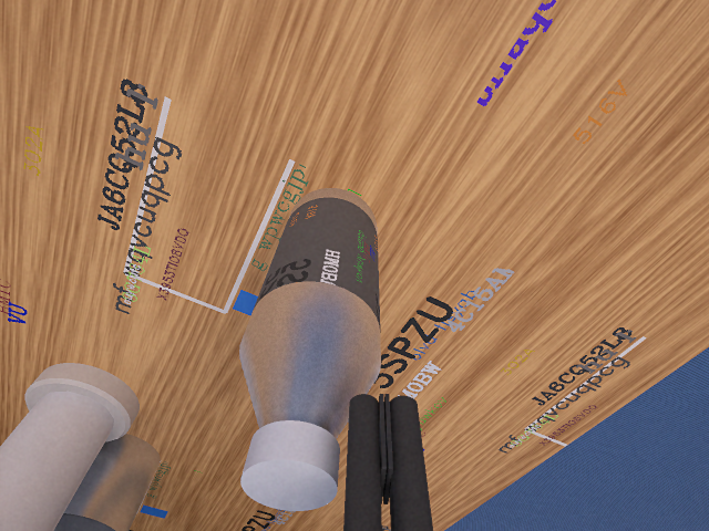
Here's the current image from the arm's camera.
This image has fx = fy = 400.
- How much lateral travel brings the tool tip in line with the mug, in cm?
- Left: 23.4 cm.
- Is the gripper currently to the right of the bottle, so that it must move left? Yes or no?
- Yes.
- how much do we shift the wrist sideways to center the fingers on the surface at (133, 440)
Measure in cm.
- Left: 23.6 cm.
